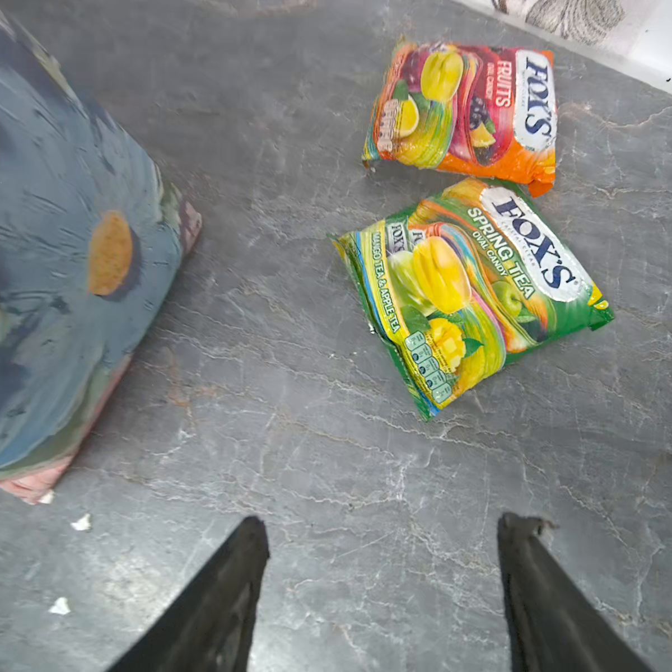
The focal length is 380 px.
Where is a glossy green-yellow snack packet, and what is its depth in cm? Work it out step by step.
Location: (472, 285)
Endpoints: (376, 331), (555, 236)
Span in pixels = sqrt((555 - 376)^2 + (331 - 236)^2) = 203 px
Physical span: about 14.0 cm
Depth = focal length * physical span / span in pixels = 380 * 14.0 / 203 = 26.2 cm
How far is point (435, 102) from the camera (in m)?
0.275
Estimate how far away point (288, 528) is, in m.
0.229
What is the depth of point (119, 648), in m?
0.212
